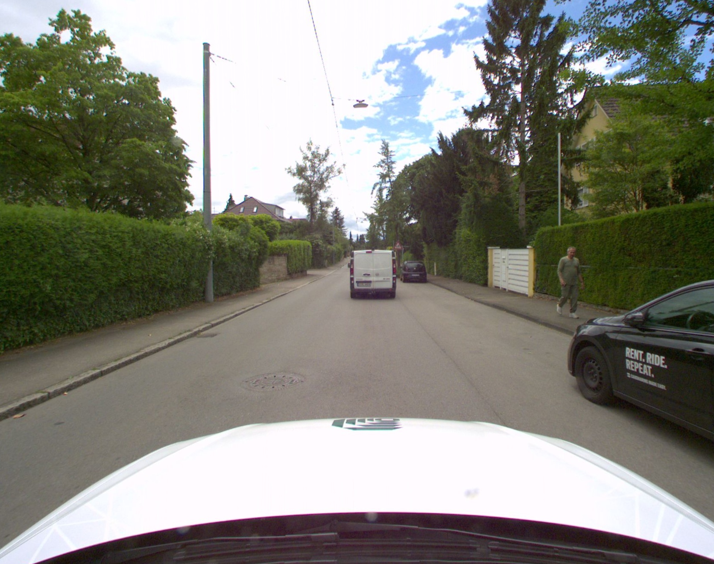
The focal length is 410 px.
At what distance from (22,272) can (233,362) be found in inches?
143

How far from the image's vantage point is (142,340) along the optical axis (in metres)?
8.16

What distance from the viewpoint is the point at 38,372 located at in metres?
5.85

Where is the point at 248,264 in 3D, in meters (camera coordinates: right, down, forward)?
(-5.04, -0.82, 19.22)

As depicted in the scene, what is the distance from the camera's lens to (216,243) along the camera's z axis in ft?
48.9

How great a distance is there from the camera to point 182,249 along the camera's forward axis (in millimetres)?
12105

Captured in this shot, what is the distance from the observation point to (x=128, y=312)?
33.3 feet

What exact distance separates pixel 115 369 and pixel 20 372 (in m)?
1.17

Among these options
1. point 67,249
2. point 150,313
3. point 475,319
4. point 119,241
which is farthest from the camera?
point 150,313

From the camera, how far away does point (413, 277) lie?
28.0 meters

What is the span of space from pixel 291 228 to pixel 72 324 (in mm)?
48007

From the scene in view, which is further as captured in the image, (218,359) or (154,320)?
(154,320)

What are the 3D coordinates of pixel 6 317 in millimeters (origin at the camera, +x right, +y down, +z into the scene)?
(-5620, 550, 6730)

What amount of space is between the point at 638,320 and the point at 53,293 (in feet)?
28.8

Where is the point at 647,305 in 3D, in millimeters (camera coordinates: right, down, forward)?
(2706, 212, 3855)

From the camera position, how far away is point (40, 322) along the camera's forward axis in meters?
7.39

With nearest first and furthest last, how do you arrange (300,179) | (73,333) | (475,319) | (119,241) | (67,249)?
(67,249)
(73,333)
(119,241)
(475,319)
(300,179)

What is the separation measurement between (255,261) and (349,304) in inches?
307

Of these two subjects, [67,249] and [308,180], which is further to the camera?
[308,180]

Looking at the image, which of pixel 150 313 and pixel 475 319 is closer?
pixel 475 319

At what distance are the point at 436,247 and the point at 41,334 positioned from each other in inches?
1177

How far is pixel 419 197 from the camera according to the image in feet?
95.1

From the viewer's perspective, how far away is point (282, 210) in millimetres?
71919
